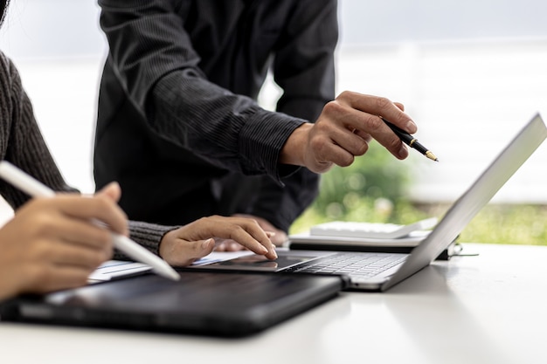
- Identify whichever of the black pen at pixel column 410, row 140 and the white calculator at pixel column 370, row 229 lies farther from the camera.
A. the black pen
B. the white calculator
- B.
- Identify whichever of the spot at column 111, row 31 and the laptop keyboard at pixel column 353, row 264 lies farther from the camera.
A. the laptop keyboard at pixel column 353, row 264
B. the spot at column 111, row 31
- B.
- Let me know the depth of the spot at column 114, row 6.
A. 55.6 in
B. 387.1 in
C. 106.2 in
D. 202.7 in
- A.
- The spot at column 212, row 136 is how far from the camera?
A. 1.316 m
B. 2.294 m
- A.
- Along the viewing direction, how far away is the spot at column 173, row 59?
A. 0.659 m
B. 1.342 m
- B.
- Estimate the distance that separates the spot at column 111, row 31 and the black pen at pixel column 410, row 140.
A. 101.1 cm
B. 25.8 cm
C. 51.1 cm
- C.
